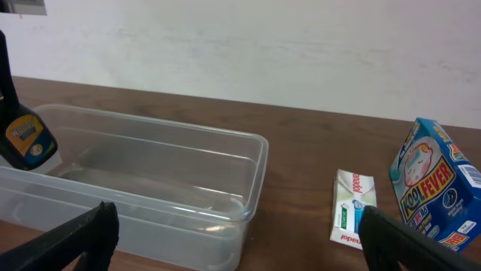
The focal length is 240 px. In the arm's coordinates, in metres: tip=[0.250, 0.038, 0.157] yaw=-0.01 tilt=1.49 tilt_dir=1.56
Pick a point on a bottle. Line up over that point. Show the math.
Bottle: at (28, 147)
Spot straight below the gripper: below the picture
Error right in the picture ~ -0.237 m
Error up in the picture ~ 0.166 m
Picture right, in the arm's axes = (cos(yaw), sin(yaw)) = (cos(-0.01), sin(-0.01)) = (1.000, -0.010)
Picture up, in the arm's axes = (-sin(yaw), cos(yaw)) = (0.010, 1.000)
Move = error right * picture right + error up * picture up = -0.237 * (1.000, -0.010) + 0.166 * (0.010, 1.000) = (-0.235, 0.168) m
Target = tip + move = (0.250, 0.038) + (-0.235, 0.168) = (0.015, 0.206) m
Length of the move = sqrt((-0.235)**2 + 0.168**2) = 0.289 m
Lined up before the move (within 0.02 m)? 0.289 >= 0.02, so no
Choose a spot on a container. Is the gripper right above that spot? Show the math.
Container: at (177, 172)
Spot straight below the gripper: below the picture
Error right in the picture ~ -0.086 m
Error up in the picture ~ 0.212 m
Picture right, in the arm's axes = (cos(yaw), sin(yaw)) = (cos(-0.01), sin(-0.01)) = (1.000, -0.010)
Picture up, in the arm's axes = (-sin(yaw), cos(yaw)) = (0.010, 1.000)
Move = error right * picture right + error up * picture up = -0.086 * (1.000, -0.010) + 0.212 * (0.010, 1.000) = (-0.084, 0.213) m
Target = tip + move = (0.250, 0.038) + (-0.084, 0.213) = (0.166, 0.251) m
Length of the move = sqrt((-0.084)**2 + 0.213**2) = 0.229 m
Lined up (within 0.02 m)? 0.229 >= 0.02, so no
